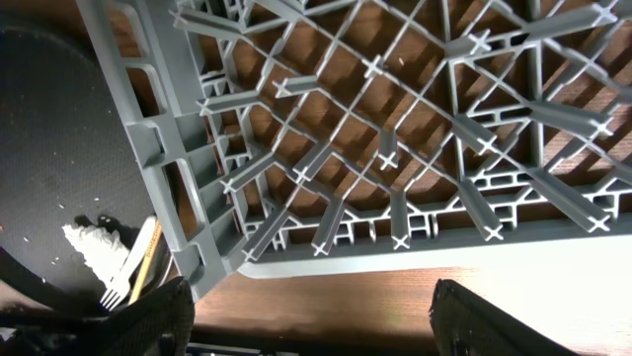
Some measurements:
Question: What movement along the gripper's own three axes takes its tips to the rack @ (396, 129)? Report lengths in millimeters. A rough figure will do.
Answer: 64 to the right, 1 up, 173 forward

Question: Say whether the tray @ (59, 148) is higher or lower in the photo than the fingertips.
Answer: higher

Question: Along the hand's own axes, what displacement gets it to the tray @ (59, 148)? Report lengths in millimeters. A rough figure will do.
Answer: 293 to the left, 51 down, 270 forward

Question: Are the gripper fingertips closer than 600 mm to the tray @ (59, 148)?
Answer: yep

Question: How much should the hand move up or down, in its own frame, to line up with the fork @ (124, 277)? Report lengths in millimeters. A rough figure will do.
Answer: 205 down

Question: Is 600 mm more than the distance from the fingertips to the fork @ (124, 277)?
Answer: yep

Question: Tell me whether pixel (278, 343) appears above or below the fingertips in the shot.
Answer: below

